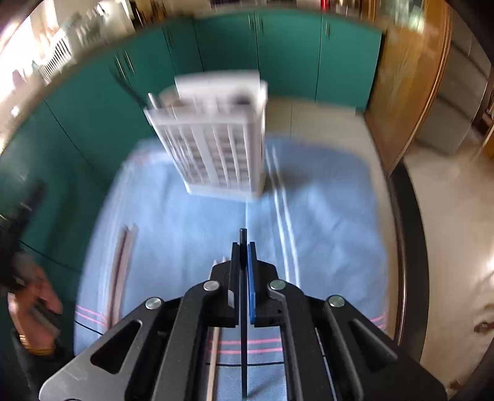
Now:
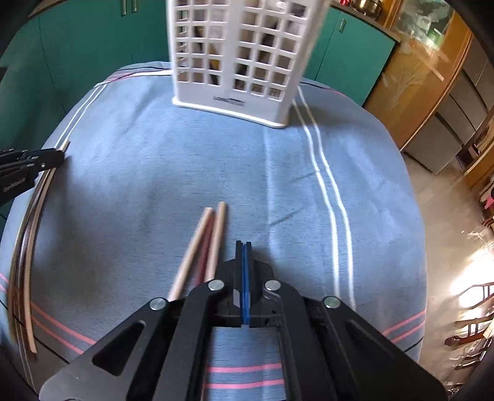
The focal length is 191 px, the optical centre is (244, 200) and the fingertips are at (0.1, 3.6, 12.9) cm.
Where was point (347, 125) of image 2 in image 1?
[310, 179]
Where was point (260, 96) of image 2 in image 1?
[236, 183]
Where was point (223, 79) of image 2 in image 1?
[211, 177]
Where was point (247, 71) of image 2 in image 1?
[223, 171]
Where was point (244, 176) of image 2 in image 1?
[233, 241]
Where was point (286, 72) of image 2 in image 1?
[247, 168]
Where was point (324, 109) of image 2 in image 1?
[292, 169]
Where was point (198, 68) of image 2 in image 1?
[193, 170]
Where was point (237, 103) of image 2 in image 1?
[224, 188]
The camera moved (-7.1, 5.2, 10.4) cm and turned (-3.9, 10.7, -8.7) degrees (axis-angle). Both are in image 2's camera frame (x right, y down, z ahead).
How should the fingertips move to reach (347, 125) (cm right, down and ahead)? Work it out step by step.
Same point in image 1: (310, 179)
Lens distortion: too large to triangulate
Depth: about 20.3 cm
Right of the camera: about 13.2 cm
Down from the camera: about -9.6 cm
Offset = (right, down, depth) - fingertips = (13.2, -9.6, 20.3) - (0.1, 3.6, 12.9) = (13.1, -13.2, 7.4) cm
Would the fingertips close on that exact spot? no
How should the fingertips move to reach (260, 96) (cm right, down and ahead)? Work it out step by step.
Same point in image 1: (236, 183)
Lens distortion: too large to triangulate
Depth: about 16.2 cm
Right of the camera: about 1.6 cm
Down from the camera: about -9.9 cm
Offset = (right, down, depth) - fingertips = (1.6, -9.9, 16.2) - (0.1, 3.6, 12.9) = (1.5, -13.5, 3.3) cm
Would the fingertips close on that exact spot? no
